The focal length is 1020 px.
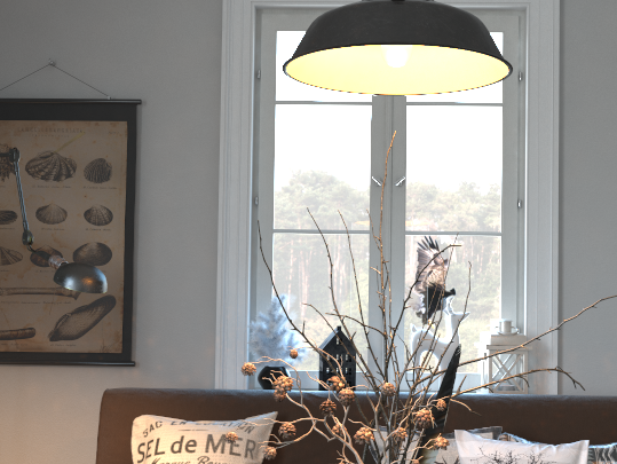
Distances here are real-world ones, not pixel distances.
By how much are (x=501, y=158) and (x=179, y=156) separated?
139 centimetres

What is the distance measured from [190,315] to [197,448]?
95 centimetres

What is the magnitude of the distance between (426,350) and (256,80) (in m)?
1.38

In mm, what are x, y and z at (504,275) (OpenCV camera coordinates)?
(835, 185, 4291)

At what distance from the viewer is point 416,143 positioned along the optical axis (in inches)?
172

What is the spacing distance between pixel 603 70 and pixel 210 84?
1684 mm

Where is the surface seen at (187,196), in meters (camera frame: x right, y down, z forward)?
(-0.52, -0.15, 4.38)

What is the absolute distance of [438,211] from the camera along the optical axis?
434cm

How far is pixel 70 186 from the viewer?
438cm

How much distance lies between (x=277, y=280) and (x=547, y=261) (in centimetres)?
115

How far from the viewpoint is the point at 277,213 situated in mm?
4392

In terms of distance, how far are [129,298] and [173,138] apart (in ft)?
2.33

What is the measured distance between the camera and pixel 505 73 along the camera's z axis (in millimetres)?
2238

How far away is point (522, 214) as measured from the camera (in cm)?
432

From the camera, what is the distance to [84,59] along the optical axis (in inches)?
176

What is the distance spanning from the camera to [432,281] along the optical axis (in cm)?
432

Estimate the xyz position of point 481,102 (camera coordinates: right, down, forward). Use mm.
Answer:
(744, -557, 4351)

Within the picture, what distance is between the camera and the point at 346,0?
14.4 ft
